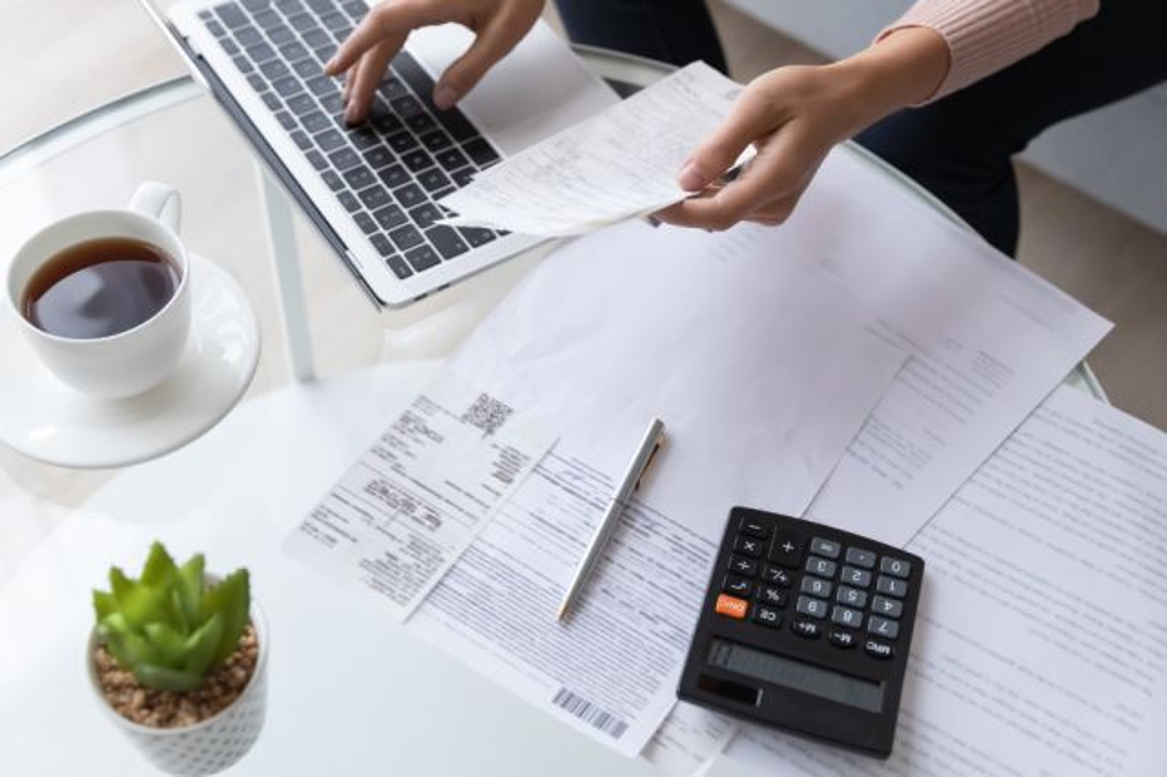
Query: Measure the calculator at pixel (805,630) to the long paper receipt at pixel (602,161), straight line. Report lengths in meters.
Result: Approx. 0.318 m.
Query: How far from the camera would you say the long paper receipt at pixel (602,161) is? Report lengths in meters.
Result: Approx. 1.220 m.
Query: is the white plant pot at pixel (205,734) more distant from the lens than the pen at pixel (615,509)
(Y/N)
Result: N.
Query: The white plant pot at pixel (205,734) and the pen at pixel (615,509): distance? Report lengths in meters.
Result: Approx. 0.290 m.
Query: How far into the scene is the calculator, counting from the camera? Report lengths in meters.
Result: Approx. 1.118 m.
Query: So how far is pixel (10,464) from pixel (702,475)? Report lengths in meters.
Result: Approx. 0.423 m.
Query: Quick check: how far is pixel (141,509) from pixel (444,159)? Report lengths in meters.
Result: Approx. 0.291 m.
